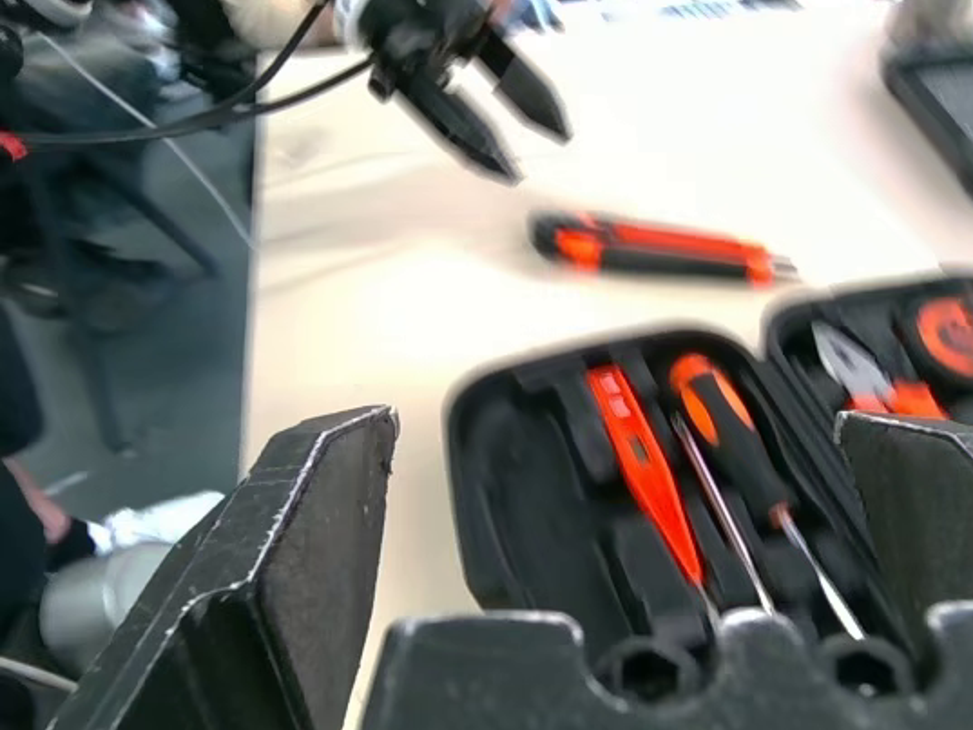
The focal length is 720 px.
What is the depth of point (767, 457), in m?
0.288
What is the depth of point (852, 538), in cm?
26.1
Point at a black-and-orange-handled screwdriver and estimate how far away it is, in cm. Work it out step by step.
Position in the image: (589, 241)
Edge pixels: (531, 235), (792, 264)
Size in the image = √((792 - 531)² + (264 - 235)²) = 263 px
Physical size ≈ 14.7 cm
Depth = focal length · physical size / size in the image = 720 · 14.7 / 263 = 40.2 cm
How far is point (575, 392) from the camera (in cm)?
30.9
